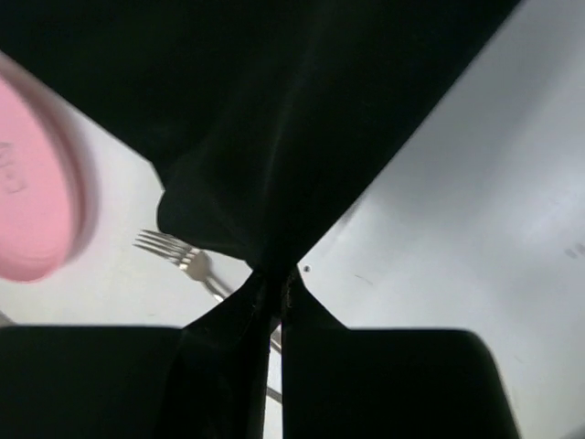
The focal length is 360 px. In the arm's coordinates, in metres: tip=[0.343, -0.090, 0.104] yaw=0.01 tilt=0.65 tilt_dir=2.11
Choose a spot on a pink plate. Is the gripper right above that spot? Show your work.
Pink plate: at (39, 200)
Going straight down, the gripper lands at: (334, 206)
Error right in the picture ≈ -0.268 m
Error up in the picture ≈ -0.020 m
Picture right, in the arm's axes = (cos(yaw), sin(yaw)) = (cos(0.01), sin(0.01)) = (1.000, 0.010)
Picture up, in the arm's axes = (-sin(yaw), cos(yaw)) = (-0.010, 1.000)
Move = error right × picture right + error up × picture up = -0.268 × (1.000, 0.010) + (-0.020) × (-0.010, 1.000) = (-0.268, -0.023) m
Goal = tip + move = (0.343, -0.090) + (-0.268, -0.023) = (0.075, -0.113) m
Distance to move = √((-0.268)² + (-0.023)²) = 0.269 m
Lined up (within 0.02 m)? 0.269 ≥ 0.02, so no
